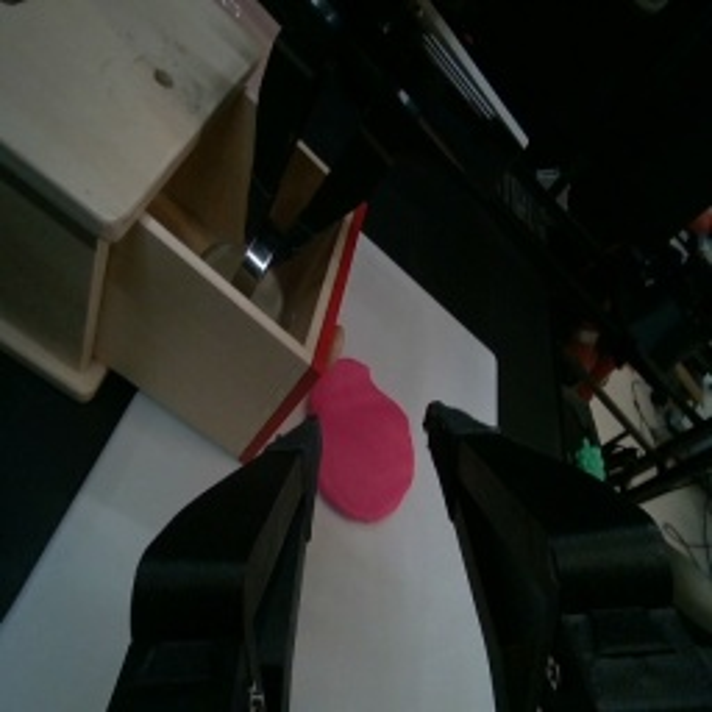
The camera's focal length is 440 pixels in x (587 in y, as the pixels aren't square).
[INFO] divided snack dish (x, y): not in this picture
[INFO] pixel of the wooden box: <112, 140>
